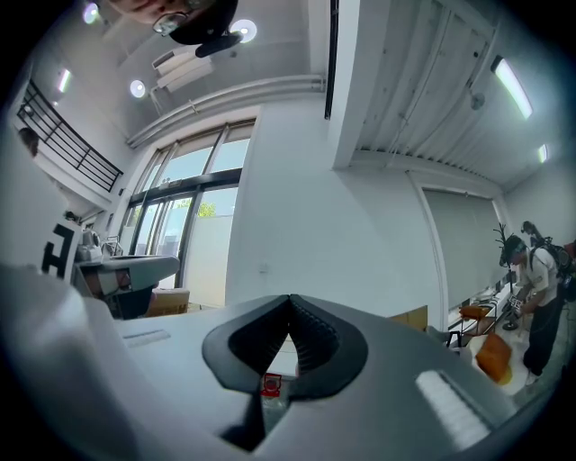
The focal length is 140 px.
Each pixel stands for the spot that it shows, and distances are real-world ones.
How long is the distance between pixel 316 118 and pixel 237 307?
2778 millimetres

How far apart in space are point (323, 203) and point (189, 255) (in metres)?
1.972

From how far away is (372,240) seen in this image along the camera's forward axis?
1.223 metres

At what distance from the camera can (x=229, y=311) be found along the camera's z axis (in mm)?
73

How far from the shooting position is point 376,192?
139.6 centimetres

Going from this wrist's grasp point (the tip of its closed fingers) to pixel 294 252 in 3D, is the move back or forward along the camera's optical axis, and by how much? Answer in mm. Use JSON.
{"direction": "forward", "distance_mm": 1152}

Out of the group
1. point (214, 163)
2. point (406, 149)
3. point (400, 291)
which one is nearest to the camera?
point (400, 291)

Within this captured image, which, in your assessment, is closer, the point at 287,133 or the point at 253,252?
the point at 253,252

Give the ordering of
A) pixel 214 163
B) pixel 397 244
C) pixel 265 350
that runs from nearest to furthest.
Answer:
pixel 265 350 < pixel 397 244 < pixel 214 163

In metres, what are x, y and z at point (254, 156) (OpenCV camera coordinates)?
(-0.500, -1.009, 1.743)

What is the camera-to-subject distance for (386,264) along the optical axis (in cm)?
113.3

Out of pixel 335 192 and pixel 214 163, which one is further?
pixel 214 163

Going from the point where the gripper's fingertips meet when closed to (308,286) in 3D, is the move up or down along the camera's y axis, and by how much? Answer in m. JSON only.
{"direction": "down", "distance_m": 0.468}

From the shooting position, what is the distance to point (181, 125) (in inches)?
100.19

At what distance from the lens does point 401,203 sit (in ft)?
4.349

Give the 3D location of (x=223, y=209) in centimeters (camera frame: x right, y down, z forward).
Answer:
(-98.8, -28.0, 189.7)

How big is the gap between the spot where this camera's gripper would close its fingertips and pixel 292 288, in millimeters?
1152

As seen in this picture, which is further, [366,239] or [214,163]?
[214,163]

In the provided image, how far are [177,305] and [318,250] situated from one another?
4.523 feet

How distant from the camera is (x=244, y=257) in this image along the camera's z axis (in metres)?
1.283

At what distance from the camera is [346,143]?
1.183 metres

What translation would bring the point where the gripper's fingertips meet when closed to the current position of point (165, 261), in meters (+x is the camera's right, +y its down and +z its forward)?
(-0.151, -0.011, 0.027)

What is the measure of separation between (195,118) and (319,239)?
165.32 inches

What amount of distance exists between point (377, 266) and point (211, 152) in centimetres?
326.5

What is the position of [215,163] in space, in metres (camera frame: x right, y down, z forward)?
(-1.435, -1.249, 2.287)

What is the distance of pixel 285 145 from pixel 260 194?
88.4cm

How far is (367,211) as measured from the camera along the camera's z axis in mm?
1330
